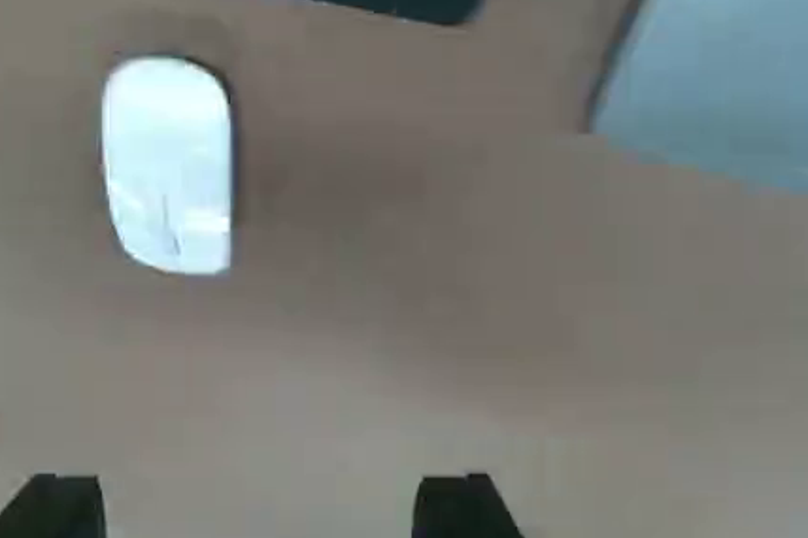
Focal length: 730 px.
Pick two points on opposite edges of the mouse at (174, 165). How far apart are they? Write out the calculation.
Actual size ~ 6.1 cm
Endpoints: (102, 165), (231, 165)
Size in the image = 231 - 102 = 129 px
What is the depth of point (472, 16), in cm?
28.6
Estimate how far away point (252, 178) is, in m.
0.344
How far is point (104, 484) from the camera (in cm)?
50.3
